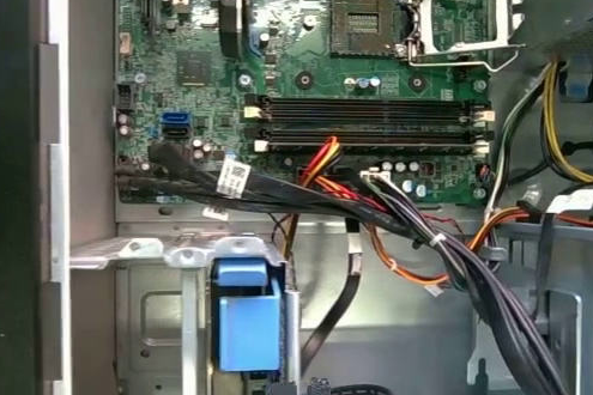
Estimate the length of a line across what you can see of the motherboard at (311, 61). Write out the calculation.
Real size ≈ 22.1 cm
Edge pixels: (118, 61), (458, 61)
Size in the image = 458 - 118 = 340 px
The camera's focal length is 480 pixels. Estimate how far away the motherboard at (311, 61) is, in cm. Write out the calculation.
Depth = focal length × real size / size in the image = 480 × 22.1 / 340 = 31.2 cm
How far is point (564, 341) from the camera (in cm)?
26.4
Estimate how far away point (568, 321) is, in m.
0.26
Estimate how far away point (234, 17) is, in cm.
23.7
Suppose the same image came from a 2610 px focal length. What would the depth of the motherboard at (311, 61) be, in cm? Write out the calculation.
Depth = focal length × real size / size in the image = 2610 × 22.1 / 340 = 169.7 cm
